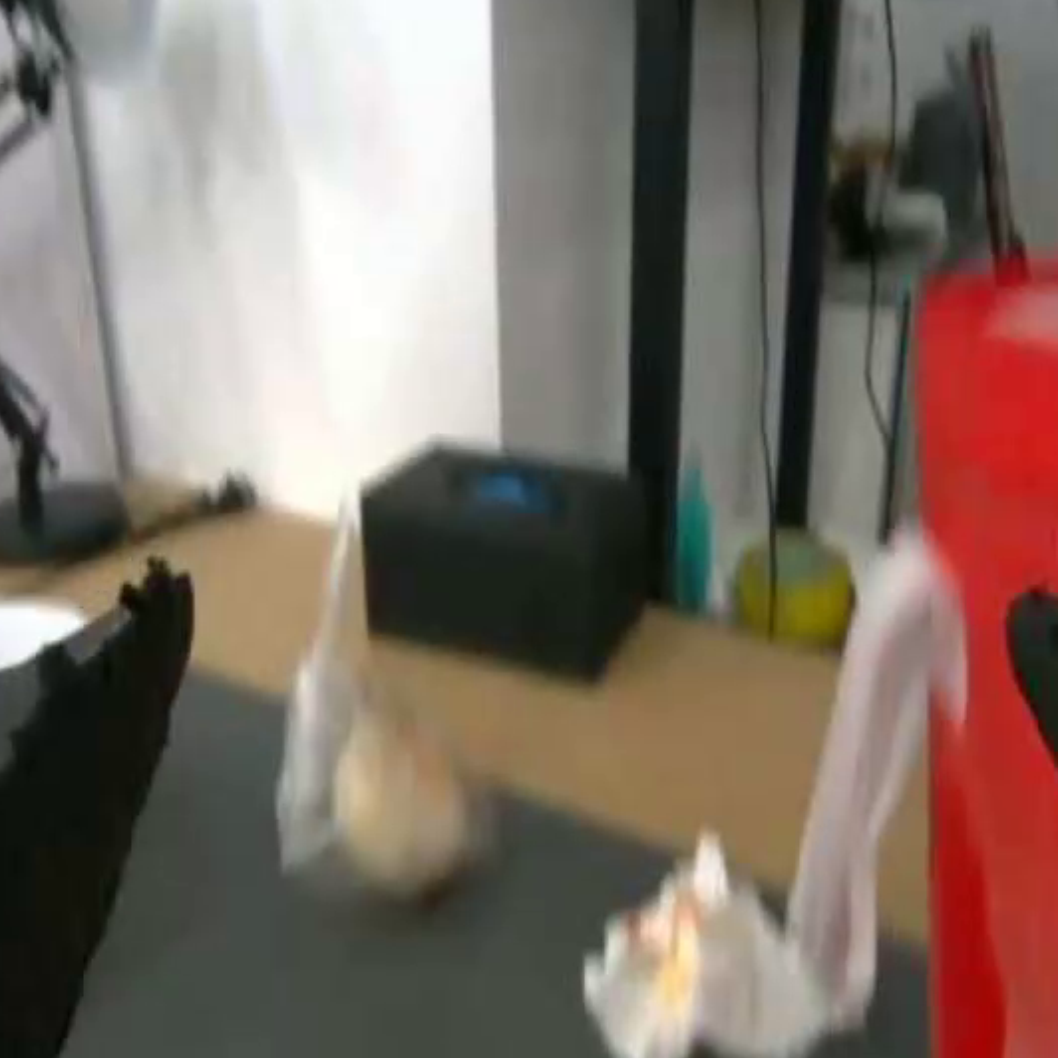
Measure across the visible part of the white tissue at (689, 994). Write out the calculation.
Real size ≈ 9.7 cm
Opposite edges: (611, 1052), (777, 929)
Apparent size = √((777 - 611)² + (1052 - 929)²) = 207 px
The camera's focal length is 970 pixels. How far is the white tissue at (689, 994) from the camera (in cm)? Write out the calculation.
Depth = focal length × real size / apparent size = 970 × 9.7 / 207 = 45.5 cm
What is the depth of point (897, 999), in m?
0.475
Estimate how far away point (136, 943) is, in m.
0.520
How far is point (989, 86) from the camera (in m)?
2.380
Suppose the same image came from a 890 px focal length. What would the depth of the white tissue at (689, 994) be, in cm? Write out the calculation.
Depth = focal length × real size / apparent size = 890 × 9.7 / 207 = 41.7 cm
